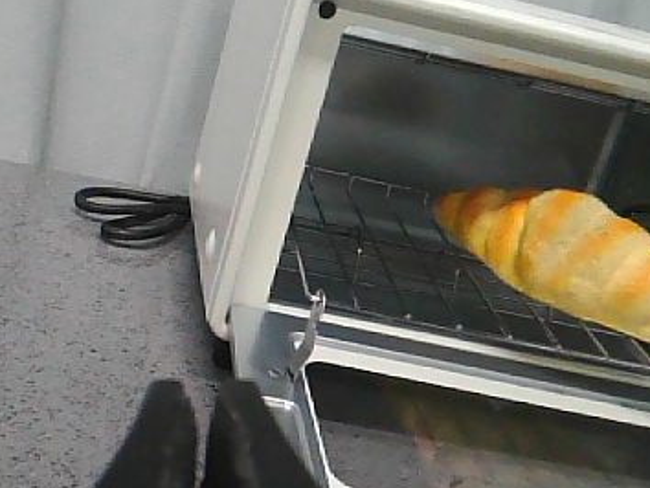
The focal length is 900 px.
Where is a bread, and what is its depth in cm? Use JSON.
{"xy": [559, 244], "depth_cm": 42.5}
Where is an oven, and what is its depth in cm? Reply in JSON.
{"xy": [579, 483], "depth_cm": 43.3}
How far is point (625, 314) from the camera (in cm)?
41.6
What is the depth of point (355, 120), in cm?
66.3
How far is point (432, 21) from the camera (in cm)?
38.7
